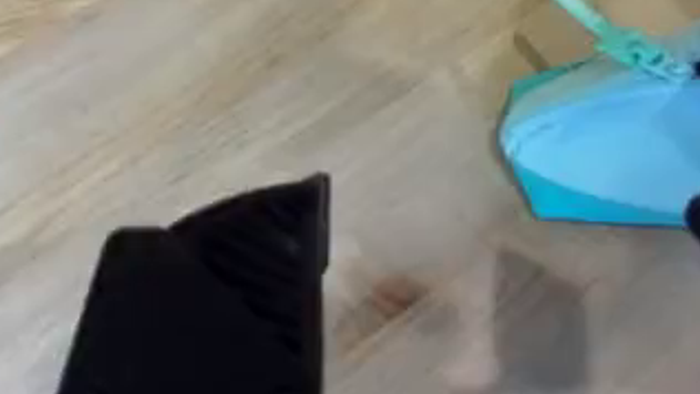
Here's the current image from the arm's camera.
(1) Point (x=333, y=370) closer than 6.6 in to the lens? Yes or no?
Solution: no
(2) Give me the depth of point (x=645, y=310).
Solution: approx. 16.4 in
(3) Compute the depth of point (x=574, y=74) in camera coordinates.
Solution: approx. 14.8 in
(4) How far is point (x=570, y=237) from where the picture was taken?
Solution: approx. 16.6 in
(5) the depth at point (x=659, y=249)?
Solution: approx. 16.7 in
(6) If I'm looking through this camera, how far away is point (x=373, y=111)?
Solution: approx. 16.8 in
(7) Could you estimate how far point (x=5, y=288) is from the camera?
Solution: approx. 15.4 in
(8) What's the 3D distance point (x=659, y=249) to point (x=373, y=111)?
Solution: approx. 6.4 in
